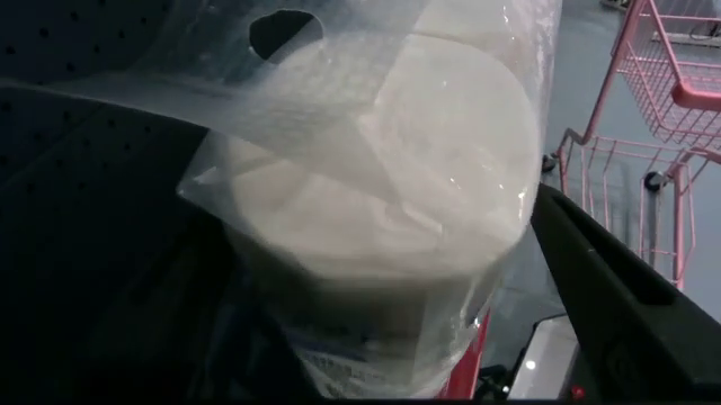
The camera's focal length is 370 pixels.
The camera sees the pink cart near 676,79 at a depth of 64.6 cm.
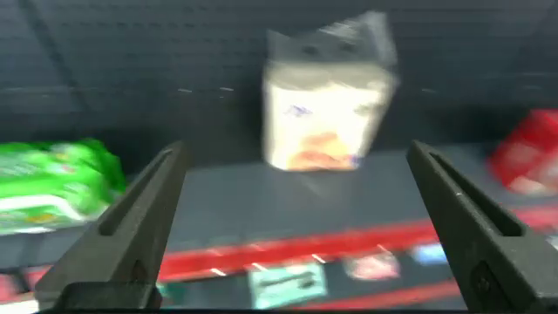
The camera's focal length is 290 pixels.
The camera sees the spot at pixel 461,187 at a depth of 10.0 cm.
